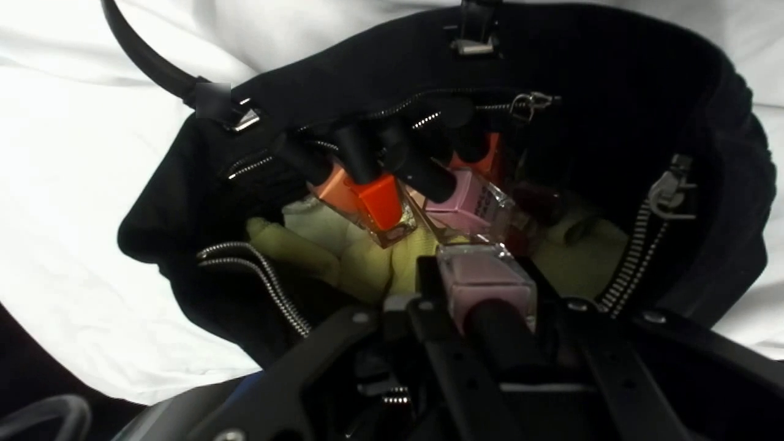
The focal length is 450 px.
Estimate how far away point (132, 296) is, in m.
0.48
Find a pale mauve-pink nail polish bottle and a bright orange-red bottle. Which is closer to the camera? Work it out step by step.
Pale mauve-pink nail polish bottle: pixel (483, 275), depth ≈ 14.5 cm
Bright orange-red bottle: pixel (384, 198), depth ≈ 25.8 cm
Depths: 14.5 < 25.8
Closer: pale mauve-pink nail polish bottle
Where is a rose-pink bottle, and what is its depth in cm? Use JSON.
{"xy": [468, 202], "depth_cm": 22.9}
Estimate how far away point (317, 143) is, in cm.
25.9
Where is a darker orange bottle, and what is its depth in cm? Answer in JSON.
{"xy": [488, 160], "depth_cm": 24.0}
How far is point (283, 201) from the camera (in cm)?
29.9
